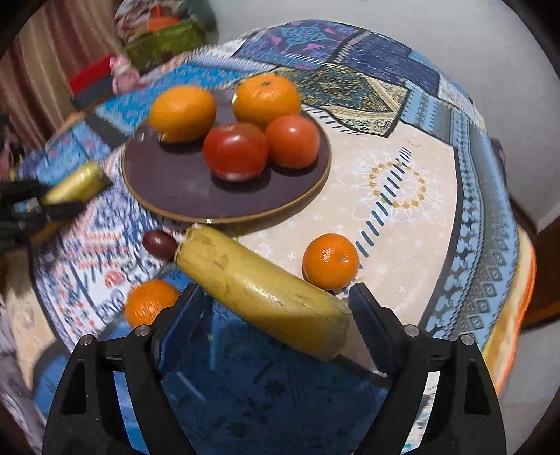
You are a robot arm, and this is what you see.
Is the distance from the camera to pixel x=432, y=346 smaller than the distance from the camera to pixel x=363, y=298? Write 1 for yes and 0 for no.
1
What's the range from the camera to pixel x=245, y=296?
about 10.4 centimetres
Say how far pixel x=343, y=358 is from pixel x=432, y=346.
about 6.8 centimetres
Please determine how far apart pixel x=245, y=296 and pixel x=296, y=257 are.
about 5.3 centimetres
